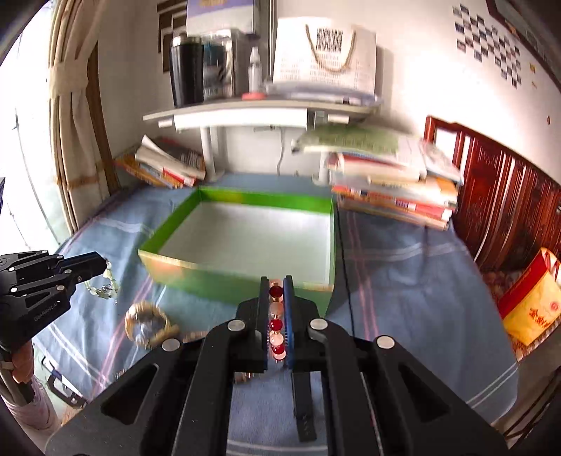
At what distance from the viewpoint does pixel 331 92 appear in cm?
32.2

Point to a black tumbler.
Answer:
(186, 70)

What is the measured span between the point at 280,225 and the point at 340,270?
0.496 feet

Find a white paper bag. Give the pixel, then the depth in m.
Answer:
(326, 59), 0.366 m

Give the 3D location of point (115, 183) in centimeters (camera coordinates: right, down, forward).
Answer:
(-52.4, -14.4, 54.4)

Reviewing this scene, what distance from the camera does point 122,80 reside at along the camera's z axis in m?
0.461

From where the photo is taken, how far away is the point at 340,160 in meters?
0.416

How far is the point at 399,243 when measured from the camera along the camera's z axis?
0.376 metres

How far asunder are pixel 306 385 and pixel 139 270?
1.094 ft

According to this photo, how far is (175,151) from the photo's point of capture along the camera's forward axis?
0.597 meters

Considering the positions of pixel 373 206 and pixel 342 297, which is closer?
pixel 342 297

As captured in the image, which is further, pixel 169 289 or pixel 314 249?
pixel 314 249

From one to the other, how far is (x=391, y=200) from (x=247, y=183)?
40.1 centimetres

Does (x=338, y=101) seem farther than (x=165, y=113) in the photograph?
No

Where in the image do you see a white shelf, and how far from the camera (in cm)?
(245, 112), 32.1 cm

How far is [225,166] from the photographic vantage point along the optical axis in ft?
2.297

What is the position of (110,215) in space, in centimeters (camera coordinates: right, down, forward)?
(-48.2, -3.7, 48.7)

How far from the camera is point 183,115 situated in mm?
332

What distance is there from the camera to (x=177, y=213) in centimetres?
36.5

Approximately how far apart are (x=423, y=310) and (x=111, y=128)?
0.912 meters
